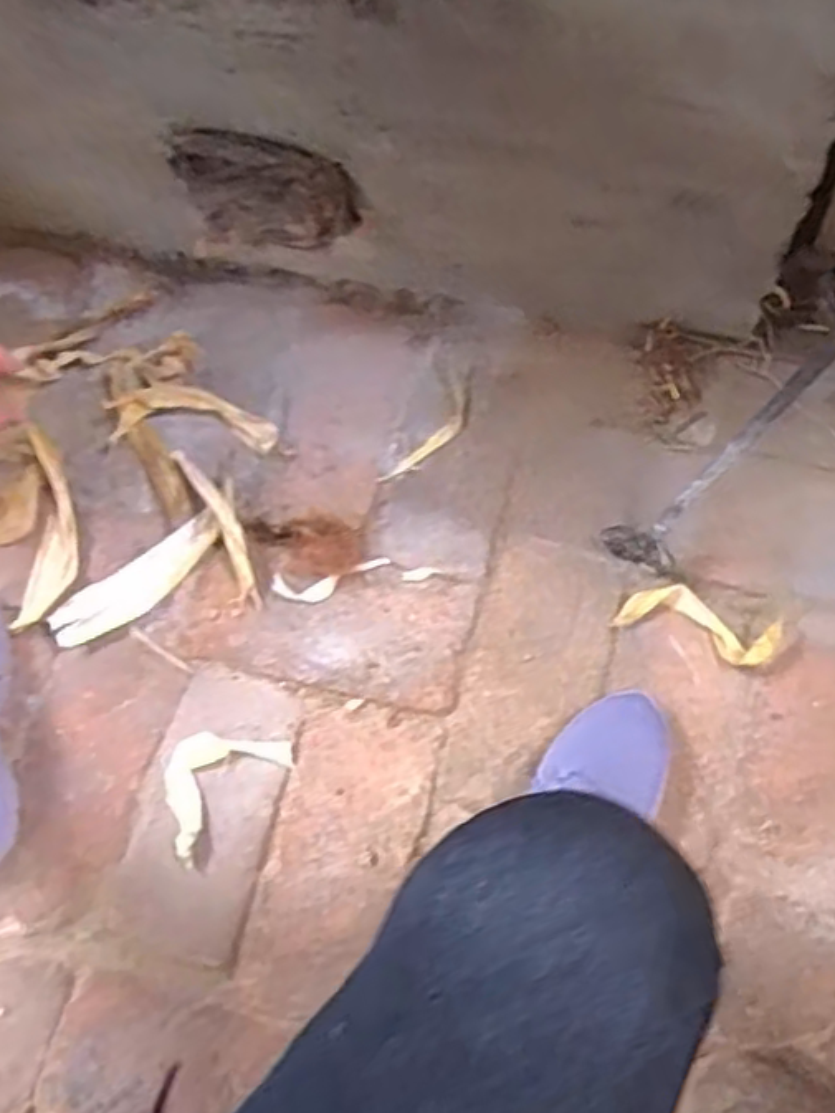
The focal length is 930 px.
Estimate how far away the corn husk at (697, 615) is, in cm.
78.2
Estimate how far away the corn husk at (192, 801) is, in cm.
75.8
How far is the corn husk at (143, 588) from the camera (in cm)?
80.4
